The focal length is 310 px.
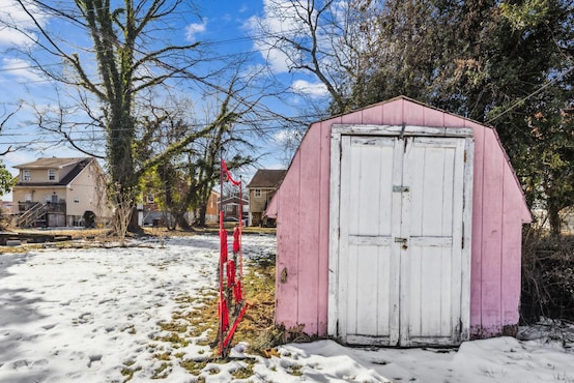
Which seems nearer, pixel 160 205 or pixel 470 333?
pixel 470 333

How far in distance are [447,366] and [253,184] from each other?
36.9m

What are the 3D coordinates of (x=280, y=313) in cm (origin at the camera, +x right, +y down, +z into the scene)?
(-8, 149, 377)

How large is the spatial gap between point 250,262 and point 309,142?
6.26 metres

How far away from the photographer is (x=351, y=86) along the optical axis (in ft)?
33.4

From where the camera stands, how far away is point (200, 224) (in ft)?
91.5

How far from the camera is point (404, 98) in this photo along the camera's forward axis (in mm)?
3835

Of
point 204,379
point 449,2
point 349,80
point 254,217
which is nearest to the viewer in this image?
point 204,379

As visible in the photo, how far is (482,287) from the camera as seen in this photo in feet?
12.6

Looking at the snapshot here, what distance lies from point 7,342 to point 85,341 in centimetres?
81

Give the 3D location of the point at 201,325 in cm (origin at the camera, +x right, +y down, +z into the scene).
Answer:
(-118, 186, 427)

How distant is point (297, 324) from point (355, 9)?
10.2m

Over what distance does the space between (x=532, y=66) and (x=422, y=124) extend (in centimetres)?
398

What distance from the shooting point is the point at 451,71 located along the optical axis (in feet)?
21.5

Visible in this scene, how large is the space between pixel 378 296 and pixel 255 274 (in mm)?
4438

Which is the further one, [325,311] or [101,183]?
[101,183]

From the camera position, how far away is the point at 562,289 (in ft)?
15.2

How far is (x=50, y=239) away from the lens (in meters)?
13.8

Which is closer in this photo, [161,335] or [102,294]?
[161,335]

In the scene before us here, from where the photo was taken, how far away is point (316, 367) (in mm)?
3138

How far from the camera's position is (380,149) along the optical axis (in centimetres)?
381

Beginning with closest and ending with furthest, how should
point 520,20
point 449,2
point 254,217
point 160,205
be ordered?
point 520,20 < point 449,2 < point 160,205 < point 254,217

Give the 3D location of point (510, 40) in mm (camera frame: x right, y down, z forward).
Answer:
(4273, -2880, 6052)
